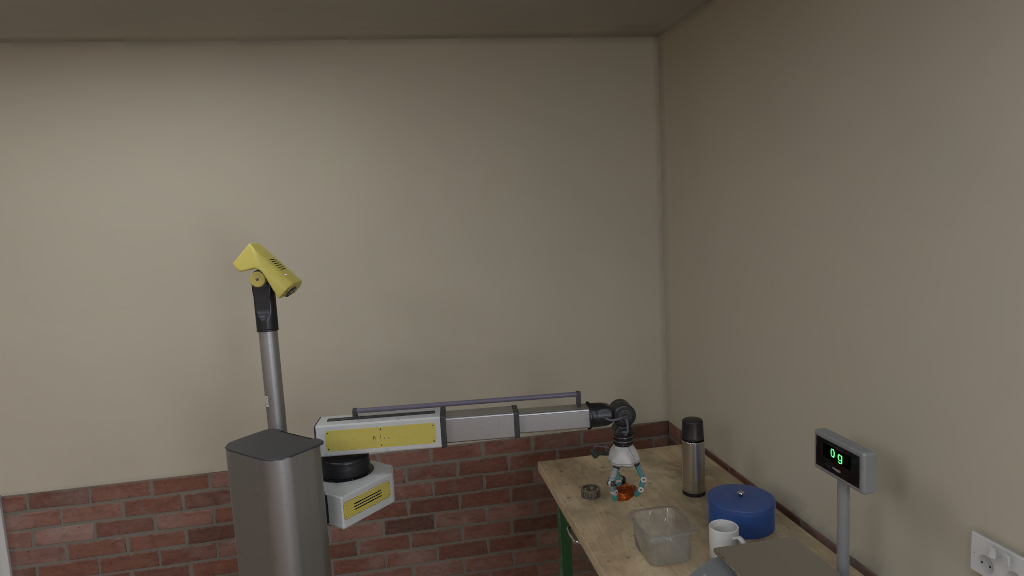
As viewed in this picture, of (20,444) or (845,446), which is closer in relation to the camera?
(845,446)

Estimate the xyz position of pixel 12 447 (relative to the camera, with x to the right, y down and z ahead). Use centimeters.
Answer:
(-193.2, 61.7, 256.0)

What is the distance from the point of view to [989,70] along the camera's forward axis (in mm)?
1305

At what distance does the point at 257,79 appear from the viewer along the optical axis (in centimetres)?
257.5

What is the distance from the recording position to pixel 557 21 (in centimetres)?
252.3

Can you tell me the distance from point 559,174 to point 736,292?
0.915 metres

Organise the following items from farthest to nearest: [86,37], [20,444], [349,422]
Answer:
[20,444] > [86,37] > [349,422]

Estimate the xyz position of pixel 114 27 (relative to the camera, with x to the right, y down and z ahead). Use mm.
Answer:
(-1381, -905, 2301)

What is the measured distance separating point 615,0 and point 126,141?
189.0cm

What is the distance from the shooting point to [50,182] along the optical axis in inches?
97.85

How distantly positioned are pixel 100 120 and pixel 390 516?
6.397 feet

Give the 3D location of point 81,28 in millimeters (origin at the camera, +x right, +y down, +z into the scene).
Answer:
(-1490, -898, 2292)

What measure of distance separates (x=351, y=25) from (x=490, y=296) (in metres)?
1.187

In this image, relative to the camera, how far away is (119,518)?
266.3cm

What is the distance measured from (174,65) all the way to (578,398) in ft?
6.463

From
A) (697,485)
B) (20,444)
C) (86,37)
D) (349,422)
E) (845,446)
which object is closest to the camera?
(845,446)

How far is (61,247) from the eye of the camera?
99.04 inches

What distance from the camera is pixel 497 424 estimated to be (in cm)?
191.5

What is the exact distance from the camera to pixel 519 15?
241.8 centimetres

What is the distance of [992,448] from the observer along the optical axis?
1.362 metres

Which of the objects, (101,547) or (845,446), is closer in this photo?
(845,446)

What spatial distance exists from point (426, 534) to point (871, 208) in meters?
2.189

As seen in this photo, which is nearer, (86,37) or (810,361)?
(810,361)
